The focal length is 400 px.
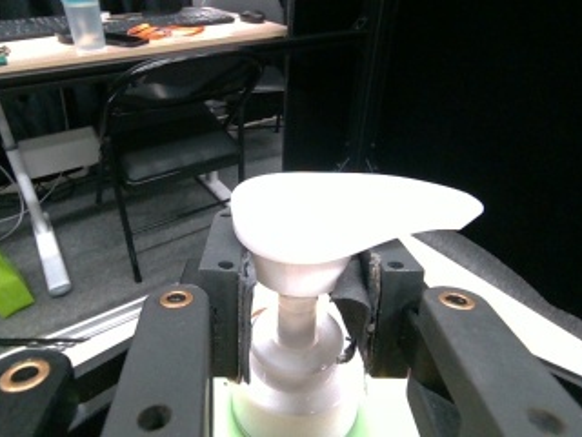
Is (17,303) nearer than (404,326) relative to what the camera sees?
No

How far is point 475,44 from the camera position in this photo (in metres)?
1.111

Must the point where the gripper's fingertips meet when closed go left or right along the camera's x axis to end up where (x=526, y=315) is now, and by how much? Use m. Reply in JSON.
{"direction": "right", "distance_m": 0.254}

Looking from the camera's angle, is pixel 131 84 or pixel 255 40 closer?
pixel 131 84

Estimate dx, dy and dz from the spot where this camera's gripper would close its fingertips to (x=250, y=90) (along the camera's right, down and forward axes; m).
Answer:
(-0.125, -0.389, 1.053)

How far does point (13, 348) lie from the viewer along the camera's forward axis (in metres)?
1.067

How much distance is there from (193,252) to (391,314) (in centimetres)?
142.8

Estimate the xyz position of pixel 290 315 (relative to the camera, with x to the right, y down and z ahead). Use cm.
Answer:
(0.0, 2.4, 9.7)

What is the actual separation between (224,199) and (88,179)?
27.50 inches

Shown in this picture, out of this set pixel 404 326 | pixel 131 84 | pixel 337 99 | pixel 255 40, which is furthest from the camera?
pixel 337 99

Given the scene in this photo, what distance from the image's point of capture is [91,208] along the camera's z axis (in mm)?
1650

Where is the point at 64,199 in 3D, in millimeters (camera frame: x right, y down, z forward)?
(-1025, -87, 1697)

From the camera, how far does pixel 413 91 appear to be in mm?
1312

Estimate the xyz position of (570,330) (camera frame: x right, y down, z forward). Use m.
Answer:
(0.826, 0.333, 1.236)

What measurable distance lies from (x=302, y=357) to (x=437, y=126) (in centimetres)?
133.0

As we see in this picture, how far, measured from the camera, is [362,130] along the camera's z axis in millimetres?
1400

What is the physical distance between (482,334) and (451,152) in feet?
4.425

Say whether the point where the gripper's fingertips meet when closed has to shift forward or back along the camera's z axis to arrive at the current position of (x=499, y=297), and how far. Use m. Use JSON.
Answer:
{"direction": "forward", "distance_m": 0.357}

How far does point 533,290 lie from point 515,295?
0.075 meters

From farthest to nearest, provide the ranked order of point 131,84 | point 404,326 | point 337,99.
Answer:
point 337,99 > point 131,84 > point 404,326

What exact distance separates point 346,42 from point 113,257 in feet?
3.561

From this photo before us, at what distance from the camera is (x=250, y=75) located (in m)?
1.115

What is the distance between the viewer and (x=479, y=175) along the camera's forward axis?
1271 millimetres

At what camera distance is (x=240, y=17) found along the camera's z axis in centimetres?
133.3

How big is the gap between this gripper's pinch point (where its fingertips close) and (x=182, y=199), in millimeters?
1701

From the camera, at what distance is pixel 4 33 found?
1026mm
